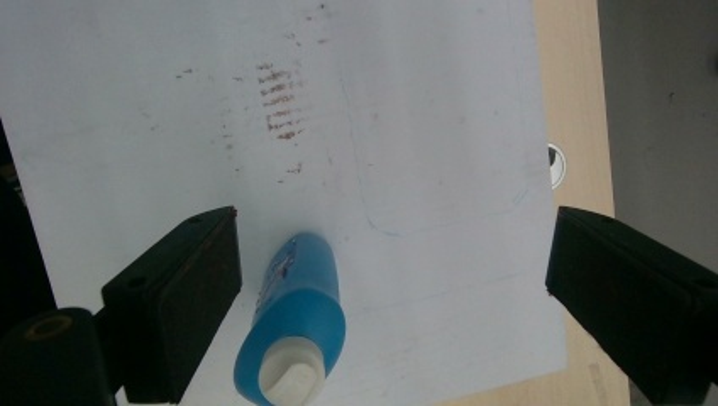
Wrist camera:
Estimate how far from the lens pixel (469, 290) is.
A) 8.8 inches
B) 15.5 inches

B) 15.5 inches

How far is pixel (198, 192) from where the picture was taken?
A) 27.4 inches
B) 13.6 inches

B) 13.6 inches

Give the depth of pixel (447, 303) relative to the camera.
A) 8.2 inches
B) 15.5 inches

B) 15.5 inches

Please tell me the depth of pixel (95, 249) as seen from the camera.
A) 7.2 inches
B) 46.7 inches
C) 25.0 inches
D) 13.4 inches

D) 13.4 inches

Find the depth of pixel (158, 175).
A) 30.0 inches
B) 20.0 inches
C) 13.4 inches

C) 13.4 inches

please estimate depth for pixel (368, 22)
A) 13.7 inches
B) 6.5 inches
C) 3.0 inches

A) 13.7 inches

